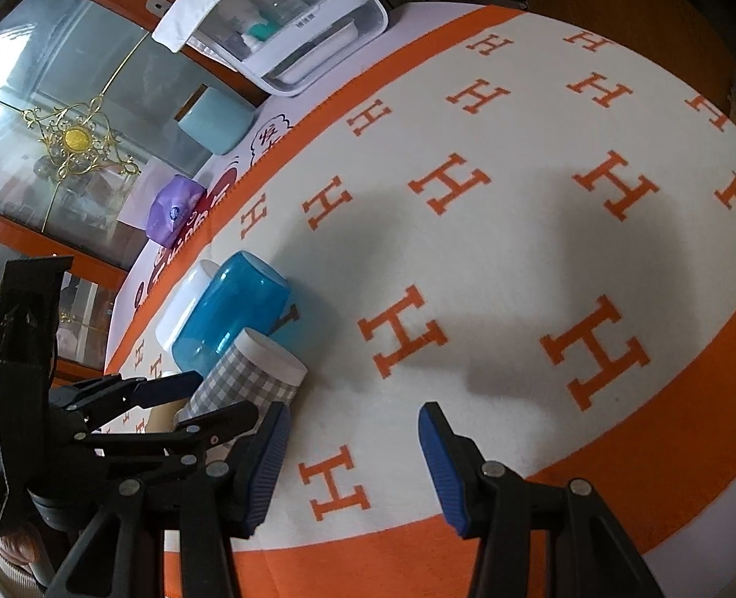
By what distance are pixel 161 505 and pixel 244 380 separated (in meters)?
0.117

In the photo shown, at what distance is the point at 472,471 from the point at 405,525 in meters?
0.100

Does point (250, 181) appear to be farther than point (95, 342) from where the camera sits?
No

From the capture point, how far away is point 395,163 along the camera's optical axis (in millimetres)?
243

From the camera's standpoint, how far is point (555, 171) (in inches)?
6.50

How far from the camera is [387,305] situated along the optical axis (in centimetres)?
19.9

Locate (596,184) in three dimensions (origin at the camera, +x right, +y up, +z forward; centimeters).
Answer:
(14.2, 7.5, 14.7)

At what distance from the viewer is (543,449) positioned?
12.1cm

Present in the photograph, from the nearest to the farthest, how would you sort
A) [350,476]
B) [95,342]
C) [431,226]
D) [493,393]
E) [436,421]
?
[436,421], [493,393], [350,476], [431,226], [95,342]

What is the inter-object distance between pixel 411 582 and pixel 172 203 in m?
0.612

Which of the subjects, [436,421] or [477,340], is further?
[477,340]

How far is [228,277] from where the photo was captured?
21.4 centimetres

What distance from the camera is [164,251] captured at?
0.526 meters

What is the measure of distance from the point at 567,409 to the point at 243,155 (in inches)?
21.15

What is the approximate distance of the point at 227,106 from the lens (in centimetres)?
44.9

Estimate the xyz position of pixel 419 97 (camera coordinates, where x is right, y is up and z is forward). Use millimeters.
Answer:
(53, 204, 263)

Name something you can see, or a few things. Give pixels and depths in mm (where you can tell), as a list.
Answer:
- white appliance (291, 32)
- checked cup (246, 380): 172 mm

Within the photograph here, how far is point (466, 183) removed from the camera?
0.199 metres
